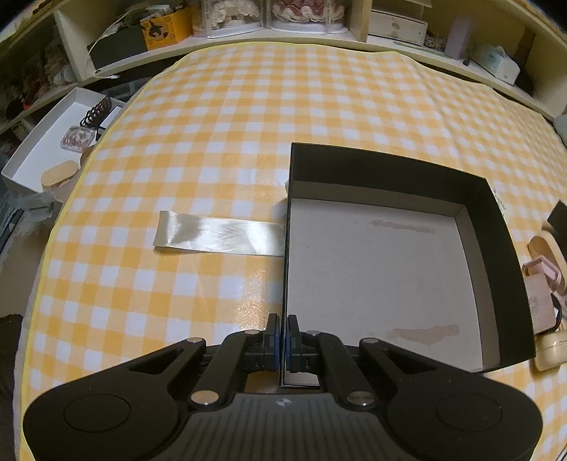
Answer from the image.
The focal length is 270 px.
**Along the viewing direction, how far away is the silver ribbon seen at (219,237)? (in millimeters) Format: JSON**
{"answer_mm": 224}

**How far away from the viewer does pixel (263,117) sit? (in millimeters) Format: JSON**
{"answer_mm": 297}

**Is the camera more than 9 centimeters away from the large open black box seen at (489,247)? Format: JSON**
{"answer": true}

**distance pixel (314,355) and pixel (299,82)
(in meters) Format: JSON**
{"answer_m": 0.388}

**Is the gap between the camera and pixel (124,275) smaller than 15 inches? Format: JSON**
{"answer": true}

